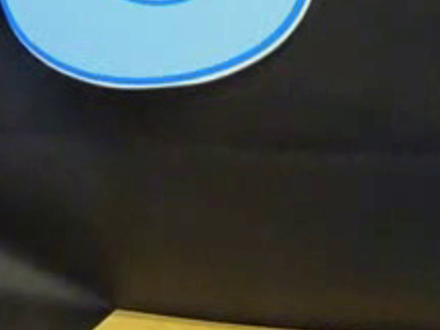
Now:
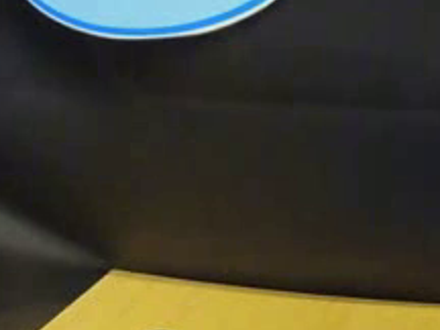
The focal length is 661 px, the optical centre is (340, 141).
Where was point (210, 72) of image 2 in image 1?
[211, 119]
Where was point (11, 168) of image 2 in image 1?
[14, 210]
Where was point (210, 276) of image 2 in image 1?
[215, 316]
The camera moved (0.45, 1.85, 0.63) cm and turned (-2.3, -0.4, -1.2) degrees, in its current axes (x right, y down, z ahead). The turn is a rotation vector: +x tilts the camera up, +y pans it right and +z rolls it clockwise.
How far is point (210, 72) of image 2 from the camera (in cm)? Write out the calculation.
In image 1: (211, 119)
Lens distortion: too large to triangulate
Depth by eye ≈ 52.0 cm
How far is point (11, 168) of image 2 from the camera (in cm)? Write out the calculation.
In image 1: (14, 210)
Lens distortion: too large to triangulate
Depth by eye ≈ 61.4 cm
